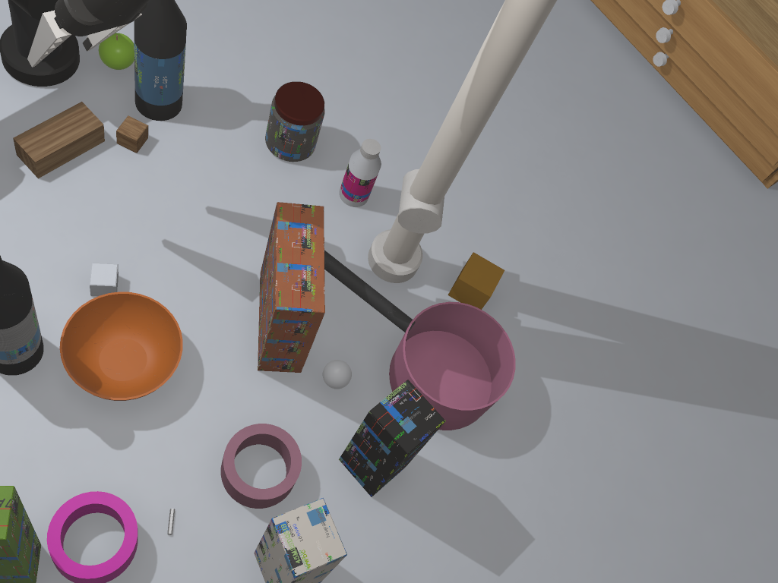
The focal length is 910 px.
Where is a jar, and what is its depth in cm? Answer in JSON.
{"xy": [295, 121], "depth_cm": 141.1}
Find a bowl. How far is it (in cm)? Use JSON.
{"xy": [121, 346], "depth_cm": 128.7}
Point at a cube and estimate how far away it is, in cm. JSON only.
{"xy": [103, 278], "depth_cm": 129.3}
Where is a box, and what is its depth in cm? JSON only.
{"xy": [300, 546], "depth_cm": 102.8}
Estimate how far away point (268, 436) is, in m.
1.242
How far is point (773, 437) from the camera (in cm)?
148.1
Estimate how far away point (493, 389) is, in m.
1.384
